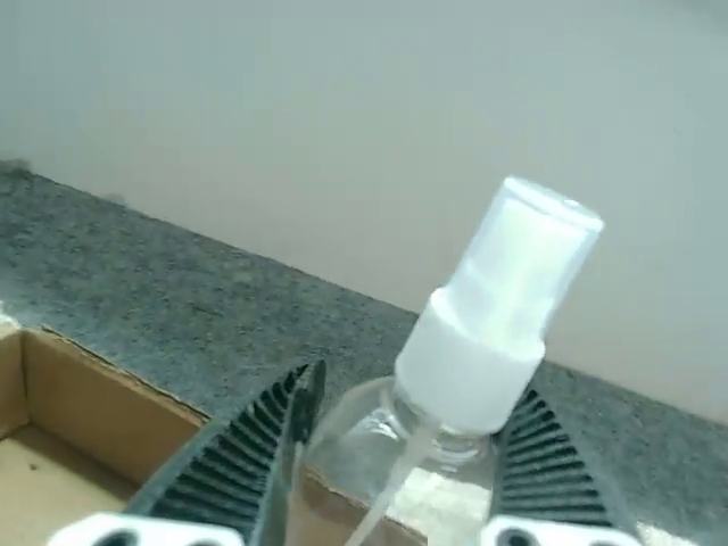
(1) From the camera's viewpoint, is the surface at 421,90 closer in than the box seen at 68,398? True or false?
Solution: false
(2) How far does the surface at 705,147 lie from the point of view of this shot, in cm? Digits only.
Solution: 26.6
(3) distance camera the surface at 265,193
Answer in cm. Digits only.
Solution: 30.7
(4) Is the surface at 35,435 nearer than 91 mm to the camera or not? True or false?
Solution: false
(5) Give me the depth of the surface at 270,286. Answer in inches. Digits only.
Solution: 11.8
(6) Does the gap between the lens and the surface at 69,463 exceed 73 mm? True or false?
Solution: true
